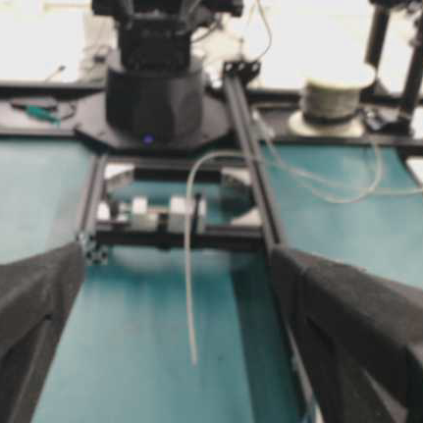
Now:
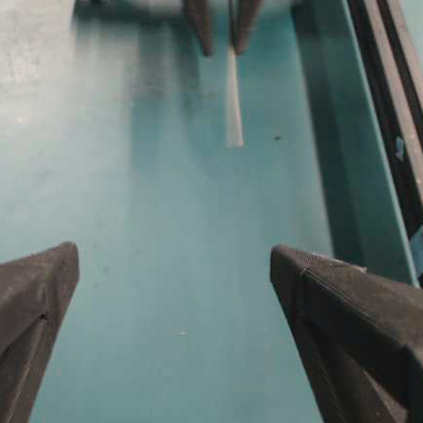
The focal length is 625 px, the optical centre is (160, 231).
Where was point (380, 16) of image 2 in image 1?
hidden
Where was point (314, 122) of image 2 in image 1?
[244, 348]
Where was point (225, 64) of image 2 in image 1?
[184, 309]
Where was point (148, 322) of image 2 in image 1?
out of view
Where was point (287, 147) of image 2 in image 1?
[225, 366]
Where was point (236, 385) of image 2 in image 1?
out of view
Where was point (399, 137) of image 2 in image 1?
[293, 359]
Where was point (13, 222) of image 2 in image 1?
[42, 415]
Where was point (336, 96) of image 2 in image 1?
[259, 331]
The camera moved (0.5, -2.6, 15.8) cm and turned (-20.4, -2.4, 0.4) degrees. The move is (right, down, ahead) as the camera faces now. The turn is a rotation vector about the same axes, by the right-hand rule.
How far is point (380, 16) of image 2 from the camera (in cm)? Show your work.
Match in image 1: hidden, so can't triangulate
Depth ≈ 33.1 cm
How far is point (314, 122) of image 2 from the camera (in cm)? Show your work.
Match in image 1: (244, 348)
Lens distortion: small
Without the rotation = (244, 348) rotated by (20.4, 2.4, -0.4) degrees = (271, 122)
Disparity in x = 271 - 314 = -43 px
Pixels from centre = 271 - 160 = 111 px
Depth = (focal length × move right - pixels from centre × move ahead) / disparity = (625 × 0.5 - 111 × 15.8) / (-43) = (312.5 - 1753.8) / (-43) = -1441.3 / (-43) = 33.5 cm
